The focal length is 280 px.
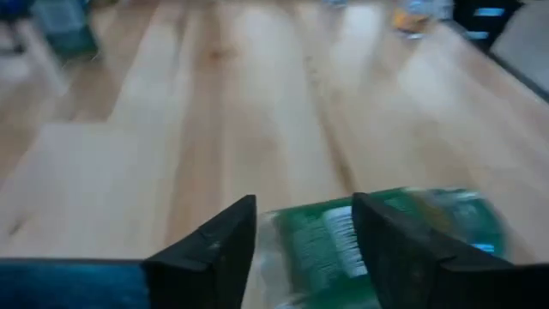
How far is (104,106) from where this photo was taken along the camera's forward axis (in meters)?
0.224

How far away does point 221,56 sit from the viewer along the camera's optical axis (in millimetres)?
296

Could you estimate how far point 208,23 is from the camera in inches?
13.79

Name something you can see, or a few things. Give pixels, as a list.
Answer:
- green-labelled jar (344, 245)

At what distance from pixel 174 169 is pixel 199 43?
18.7cm

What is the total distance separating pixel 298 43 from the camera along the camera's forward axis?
1.088 feet

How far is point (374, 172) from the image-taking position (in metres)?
0.198

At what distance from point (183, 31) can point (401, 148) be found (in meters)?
0.277

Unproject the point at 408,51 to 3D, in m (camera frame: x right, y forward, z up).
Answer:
(0.163, 0.340, 0.130)

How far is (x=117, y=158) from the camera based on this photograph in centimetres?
18.9

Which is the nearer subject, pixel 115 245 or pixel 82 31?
pixel 115 245

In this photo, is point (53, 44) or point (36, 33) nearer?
point (53, 44)

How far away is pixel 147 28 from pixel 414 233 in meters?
0.362

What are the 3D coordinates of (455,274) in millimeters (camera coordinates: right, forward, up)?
(34, 52, -22)

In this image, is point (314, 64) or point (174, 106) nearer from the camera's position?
point (174, 106)

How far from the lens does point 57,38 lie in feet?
0.801

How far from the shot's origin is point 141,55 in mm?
285

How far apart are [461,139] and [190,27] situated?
1.038 ft
